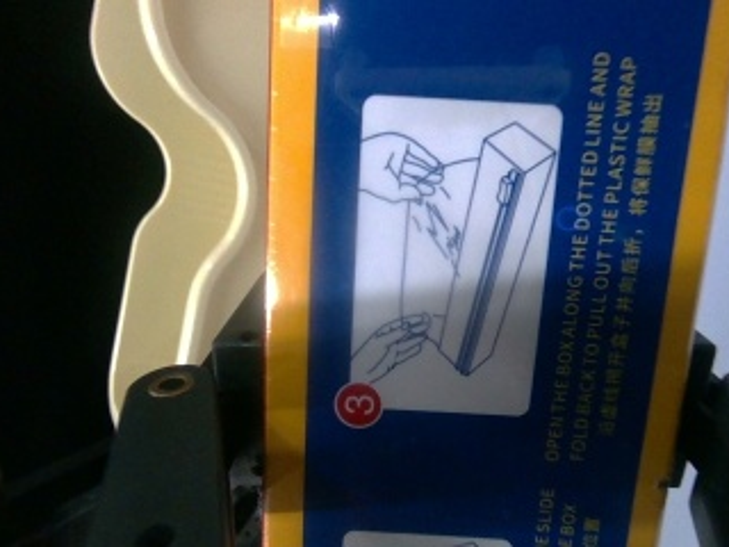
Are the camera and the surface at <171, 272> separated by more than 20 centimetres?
yep
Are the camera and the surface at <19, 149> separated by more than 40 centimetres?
yep
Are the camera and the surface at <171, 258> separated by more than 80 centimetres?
nope
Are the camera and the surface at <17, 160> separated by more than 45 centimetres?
yep
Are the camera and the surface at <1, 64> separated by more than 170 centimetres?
nope
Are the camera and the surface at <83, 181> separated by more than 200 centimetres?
nope
